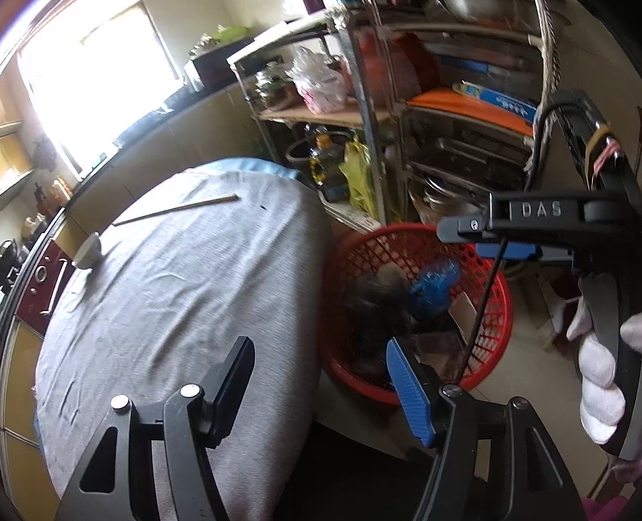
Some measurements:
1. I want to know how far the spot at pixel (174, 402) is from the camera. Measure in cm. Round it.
6cm
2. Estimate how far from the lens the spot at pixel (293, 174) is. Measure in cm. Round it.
39cm
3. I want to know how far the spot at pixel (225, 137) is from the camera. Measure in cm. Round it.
141cm
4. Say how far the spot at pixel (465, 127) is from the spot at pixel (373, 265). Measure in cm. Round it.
73cm
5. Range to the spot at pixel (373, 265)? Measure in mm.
371mm
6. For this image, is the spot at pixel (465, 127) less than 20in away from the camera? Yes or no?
no
